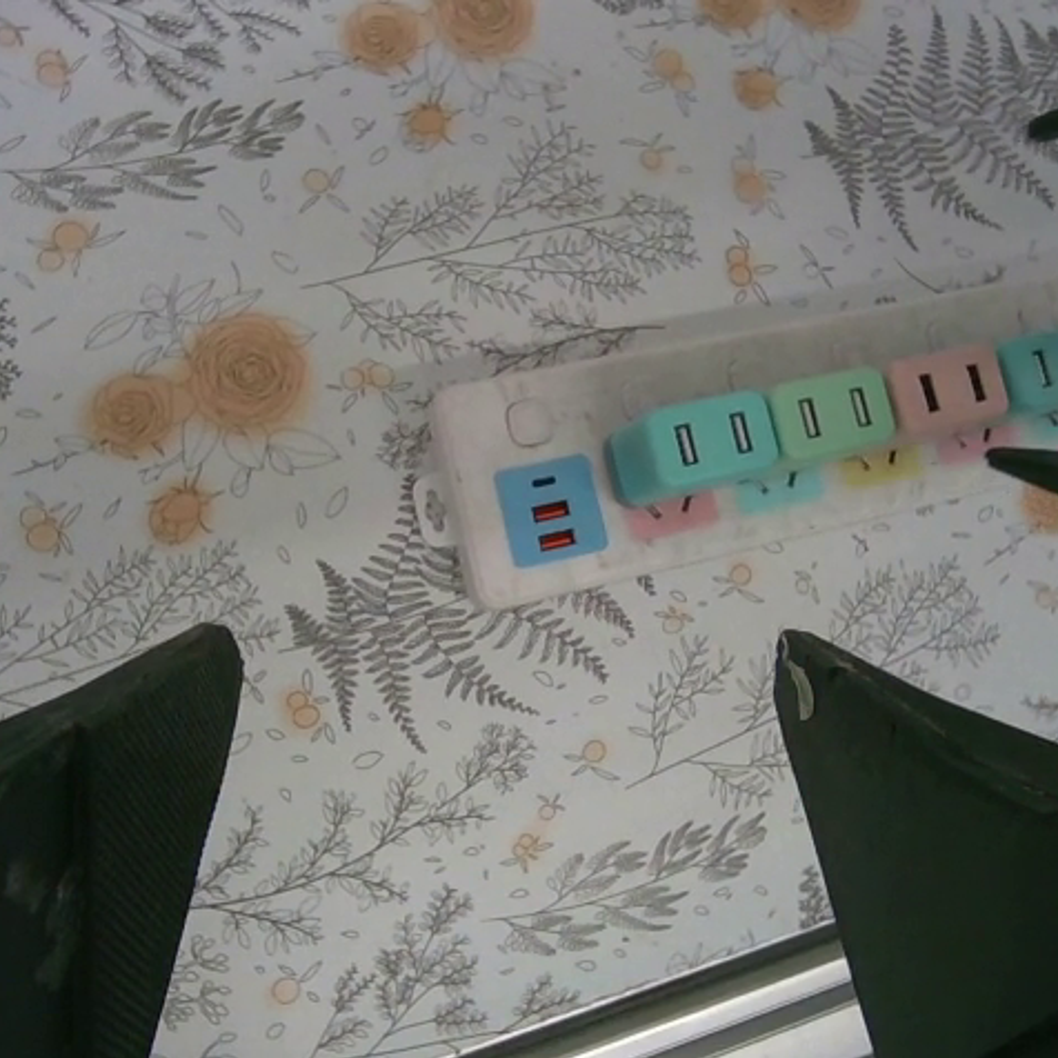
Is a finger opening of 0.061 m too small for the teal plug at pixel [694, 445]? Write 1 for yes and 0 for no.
0
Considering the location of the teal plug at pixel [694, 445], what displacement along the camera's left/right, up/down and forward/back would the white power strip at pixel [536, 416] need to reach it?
Right 0.045 m, down 0.014 m, back 0.040 m.
